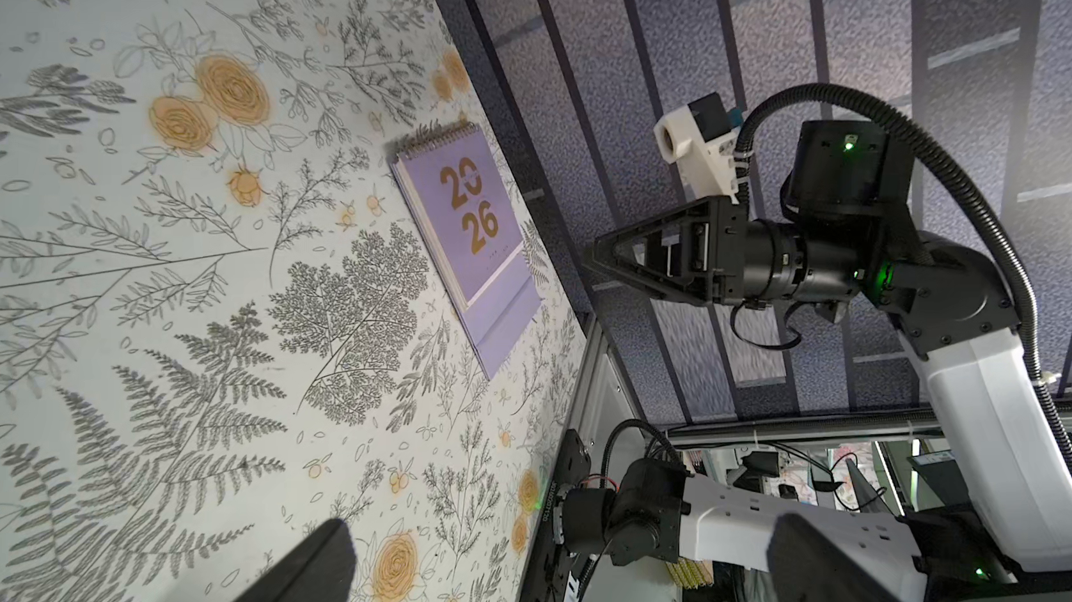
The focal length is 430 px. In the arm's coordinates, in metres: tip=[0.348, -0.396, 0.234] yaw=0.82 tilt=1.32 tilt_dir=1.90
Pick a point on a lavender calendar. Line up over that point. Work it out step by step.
Lavender calendar: pixel (446, 171)
Going straight down, the gripper lands at: (121, 556)
Offset right in the image ≈ 0.109 m
Offset up in the image ≈ 0.298 m
Image right, in the arm's axes = (cos(yaw), sin(yaw)) = (cos(0.82), sin(0.82)) = (0.682, 0.731)
Image up, in the arm's axes = (-sin(yaw), cos(yaw)) = (-0.731, 0.682)
Move = offset right · image right + offset up · image up = 0.109 · (0.682, 0.731) + 0.298 · (-0.731, 0.682) = (-0.143, 0.283) m
New position = tip + move = (0.348, -0.396) + (-0.143, 0.283) = (0.205, -0.113) m
Length of the move = √((-0.143)² + 0.283²) = 0.317 m
Lined up to begin with (within 0.02 m)? 0.317 ≥ 0.02, so no
